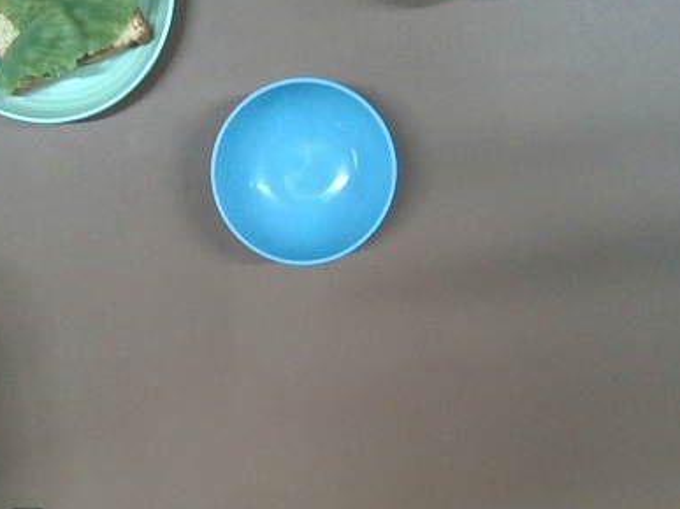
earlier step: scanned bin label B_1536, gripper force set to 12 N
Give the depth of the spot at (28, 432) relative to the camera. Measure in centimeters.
59 cm
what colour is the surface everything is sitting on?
brownish grey
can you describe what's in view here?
an empty round bowl sits on a plain brownish-grey surface. in the top left corner, part of a plate holds bread with leafy greens on top. the rest of the surface is mostly bare, with a sliver of something at the top edge.
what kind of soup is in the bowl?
none, the bowl is empty
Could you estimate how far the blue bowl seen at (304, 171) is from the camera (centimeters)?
55 cm
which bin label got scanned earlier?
B_1536
